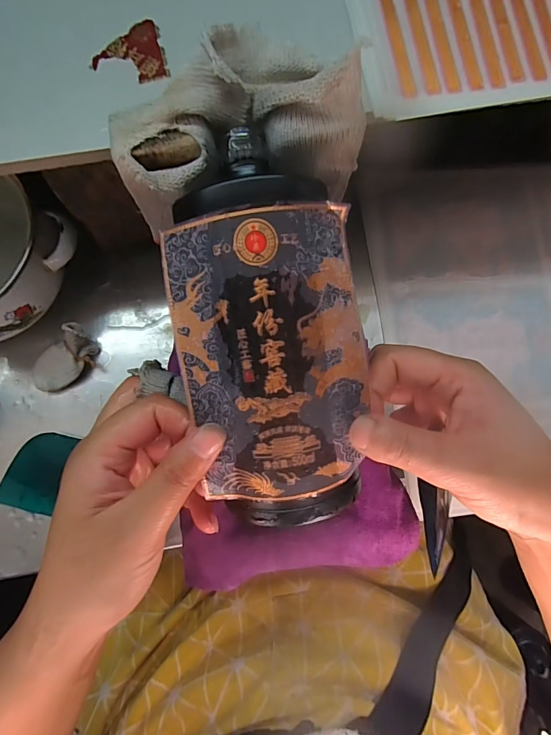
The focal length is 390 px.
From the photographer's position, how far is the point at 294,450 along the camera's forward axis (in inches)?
7.41

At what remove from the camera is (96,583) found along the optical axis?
173 millimetres

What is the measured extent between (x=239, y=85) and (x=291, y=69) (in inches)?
1.11

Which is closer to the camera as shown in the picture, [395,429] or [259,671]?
[395,429]

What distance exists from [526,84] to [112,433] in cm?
28.9

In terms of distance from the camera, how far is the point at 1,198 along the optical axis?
0.28 metres

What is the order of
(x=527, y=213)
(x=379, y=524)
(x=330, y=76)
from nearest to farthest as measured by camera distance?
(x=330, y=76) < (x=379, y=524) < (x=527, y=213)

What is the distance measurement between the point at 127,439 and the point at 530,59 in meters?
0.30

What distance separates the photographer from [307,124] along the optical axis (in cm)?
18.7

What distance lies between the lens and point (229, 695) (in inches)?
11.14

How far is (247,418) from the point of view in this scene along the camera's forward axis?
189mm

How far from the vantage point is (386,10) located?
0.724 feet

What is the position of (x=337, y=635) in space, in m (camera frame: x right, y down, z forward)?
(0.050, 0.214, 0.311)

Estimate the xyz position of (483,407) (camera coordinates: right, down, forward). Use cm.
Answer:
(10.2, 2.0, 19.0)

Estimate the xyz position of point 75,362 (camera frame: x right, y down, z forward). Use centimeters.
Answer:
(-15.1, -0.4, 29.5)

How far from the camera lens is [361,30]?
22.0 centimetres

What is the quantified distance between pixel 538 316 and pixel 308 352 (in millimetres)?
252

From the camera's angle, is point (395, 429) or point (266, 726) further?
point (266, 726)

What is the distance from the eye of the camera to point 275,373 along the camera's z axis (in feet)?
0.59

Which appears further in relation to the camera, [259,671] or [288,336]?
[259,671]

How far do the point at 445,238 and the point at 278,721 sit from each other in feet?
1.27

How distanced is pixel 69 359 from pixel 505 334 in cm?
34.6

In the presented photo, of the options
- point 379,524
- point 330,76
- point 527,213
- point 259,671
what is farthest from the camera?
point 527,213
